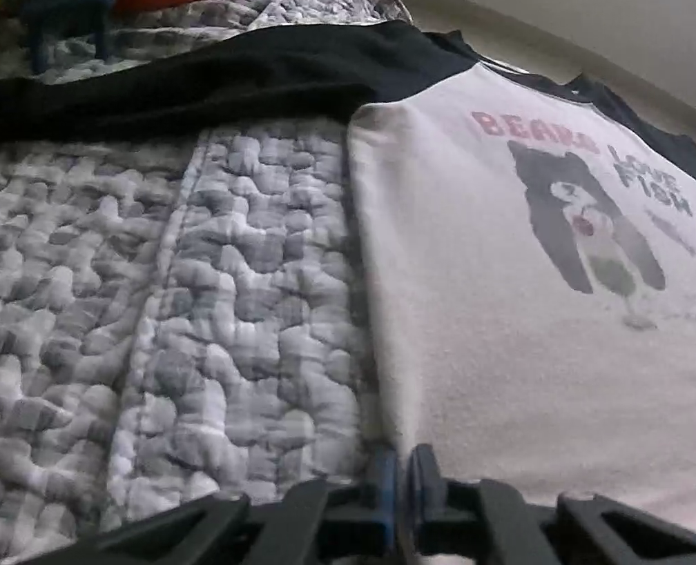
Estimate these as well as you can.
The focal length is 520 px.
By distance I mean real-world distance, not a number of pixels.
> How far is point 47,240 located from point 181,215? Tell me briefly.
Approximately 68 mm.
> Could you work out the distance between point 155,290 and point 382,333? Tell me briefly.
Roughly 91 mm.
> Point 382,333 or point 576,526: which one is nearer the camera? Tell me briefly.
Should be point 576,526.
